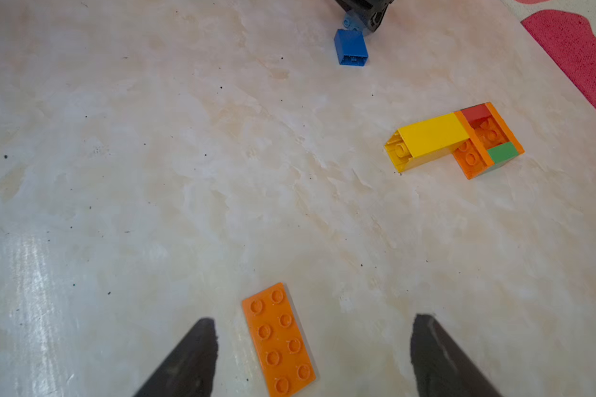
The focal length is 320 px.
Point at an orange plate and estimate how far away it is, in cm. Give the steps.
Pixel: (279, 343)
Edge pixels: (256, 351), (302, 335)
Size in the image = √((302 - 256)² + (351 - 335)²) = 49 px
Real size ≈ 3.3 cm
Depth = focal length × real size / size in the image = 320 × 3.3 / 49 = 21.6 cm
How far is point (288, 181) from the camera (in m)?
0.292
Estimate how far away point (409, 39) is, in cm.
43.5
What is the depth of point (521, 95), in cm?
44.3
